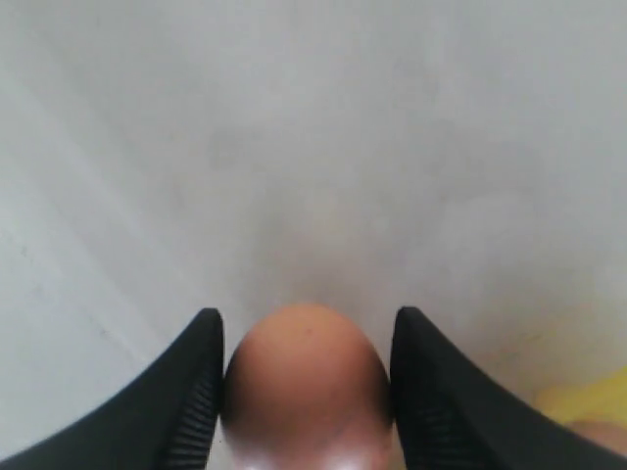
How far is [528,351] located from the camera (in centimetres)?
15.1

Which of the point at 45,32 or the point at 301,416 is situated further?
the point at 45,32

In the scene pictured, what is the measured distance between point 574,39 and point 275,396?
0.347 ft

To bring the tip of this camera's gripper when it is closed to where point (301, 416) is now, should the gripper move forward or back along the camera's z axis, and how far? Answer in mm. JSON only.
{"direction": "back", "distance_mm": 24}

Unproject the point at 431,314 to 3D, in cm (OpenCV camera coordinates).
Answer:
(3.7, 3.1, 15.1)

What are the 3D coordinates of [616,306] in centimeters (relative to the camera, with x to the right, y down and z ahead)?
(8.9, 2.7, 14.2)

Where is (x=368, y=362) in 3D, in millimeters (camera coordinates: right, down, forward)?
(12, 32, 105)

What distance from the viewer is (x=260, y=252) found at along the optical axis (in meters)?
0.15

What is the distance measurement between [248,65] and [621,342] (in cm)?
13.5

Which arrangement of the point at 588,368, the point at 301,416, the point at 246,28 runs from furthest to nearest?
the point at 588,368 > the point at 246,28 > the point at 301,416

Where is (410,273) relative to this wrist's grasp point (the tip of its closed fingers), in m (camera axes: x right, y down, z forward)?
(0.031, -0.014, 0.027)

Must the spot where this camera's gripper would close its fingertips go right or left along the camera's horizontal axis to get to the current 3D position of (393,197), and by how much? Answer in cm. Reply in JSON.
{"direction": "right", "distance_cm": 2.4}

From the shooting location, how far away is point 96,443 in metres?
0.07

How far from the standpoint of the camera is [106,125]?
0.468 ft

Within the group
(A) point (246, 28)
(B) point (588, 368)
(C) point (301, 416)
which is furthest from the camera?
(B) point (588, 368)

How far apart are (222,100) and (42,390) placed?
140 millimetres

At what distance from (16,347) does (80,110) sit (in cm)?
10.1

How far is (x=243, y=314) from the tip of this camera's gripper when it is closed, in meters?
0.05

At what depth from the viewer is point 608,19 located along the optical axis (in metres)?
0.11

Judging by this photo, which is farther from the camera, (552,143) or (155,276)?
(155,276)

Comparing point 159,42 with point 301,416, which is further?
point 159,42

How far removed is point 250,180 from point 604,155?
0.10 m

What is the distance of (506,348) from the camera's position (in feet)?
0.50

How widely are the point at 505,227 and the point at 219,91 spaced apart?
88 mm

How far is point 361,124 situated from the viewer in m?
0.13

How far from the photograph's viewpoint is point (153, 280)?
162 millimetres

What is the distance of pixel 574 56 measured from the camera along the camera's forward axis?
0.382ft
